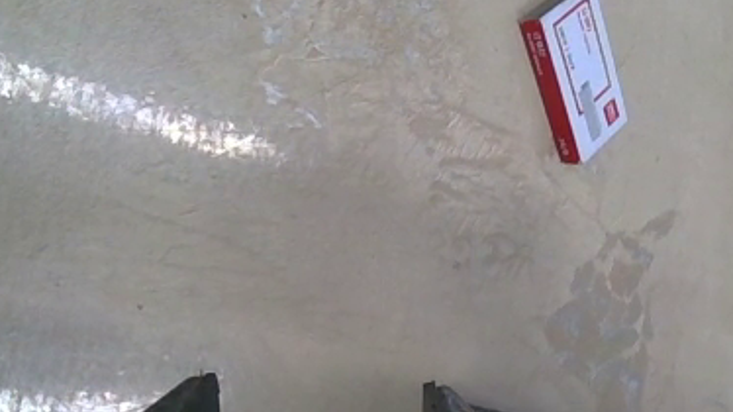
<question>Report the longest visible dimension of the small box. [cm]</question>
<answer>around 6.8 cm</answer>
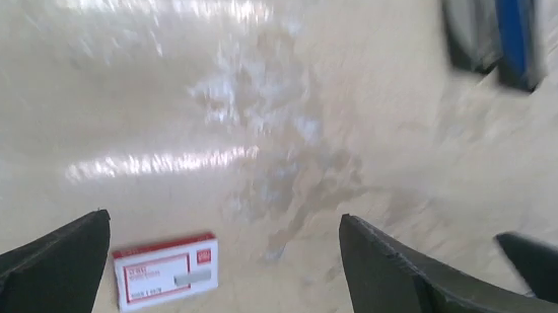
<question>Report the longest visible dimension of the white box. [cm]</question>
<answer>around 6.7 cm</answer>
